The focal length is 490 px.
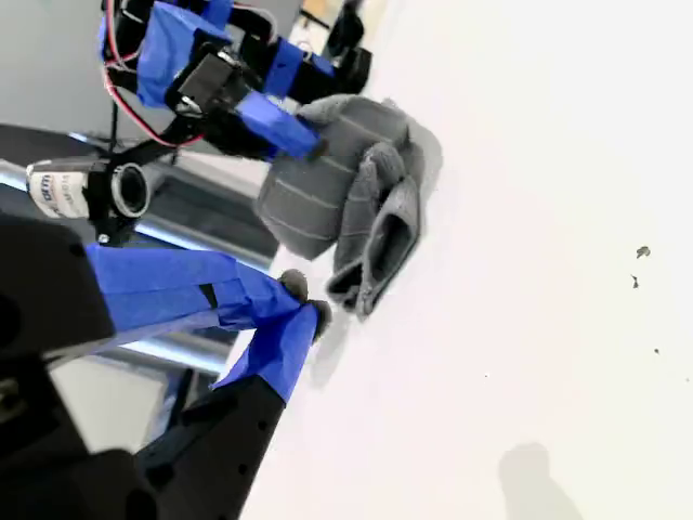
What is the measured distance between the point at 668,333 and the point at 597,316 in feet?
0.073

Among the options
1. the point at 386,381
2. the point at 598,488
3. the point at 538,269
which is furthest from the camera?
the point at 386,381

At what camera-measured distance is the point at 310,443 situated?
298 millimetres

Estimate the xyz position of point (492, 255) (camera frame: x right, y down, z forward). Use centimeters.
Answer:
(5.8, -0.2, 20.2)

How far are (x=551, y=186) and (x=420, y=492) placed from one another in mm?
126

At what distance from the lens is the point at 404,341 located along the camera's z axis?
0.793ft

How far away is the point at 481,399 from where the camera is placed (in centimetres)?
17.7

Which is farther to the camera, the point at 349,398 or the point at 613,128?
the point at 349,398

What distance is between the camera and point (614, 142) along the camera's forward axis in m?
0.161

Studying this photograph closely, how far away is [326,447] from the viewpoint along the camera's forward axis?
276 mm

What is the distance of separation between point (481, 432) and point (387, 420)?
0.219 feet

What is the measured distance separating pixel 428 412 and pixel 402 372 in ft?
0.107

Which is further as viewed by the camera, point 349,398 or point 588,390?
point 349,398

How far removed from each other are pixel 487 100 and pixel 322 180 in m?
0.109

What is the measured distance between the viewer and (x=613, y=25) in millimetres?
181

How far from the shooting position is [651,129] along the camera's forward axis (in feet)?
0.486

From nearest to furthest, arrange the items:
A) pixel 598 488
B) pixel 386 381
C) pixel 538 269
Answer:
1. pixel 598 488
2. pixel 538 269
3. pixel 386 381

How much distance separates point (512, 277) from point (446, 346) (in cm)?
4.3

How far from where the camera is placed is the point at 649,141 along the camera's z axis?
5.82 inches

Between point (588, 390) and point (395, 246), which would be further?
point (395, 246)

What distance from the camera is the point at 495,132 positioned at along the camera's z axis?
23.6 centimetres

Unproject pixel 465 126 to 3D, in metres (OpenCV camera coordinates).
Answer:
(0.063, -0.073, 0.269)

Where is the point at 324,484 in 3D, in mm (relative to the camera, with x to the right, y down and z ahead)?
(-14, 120, 262)
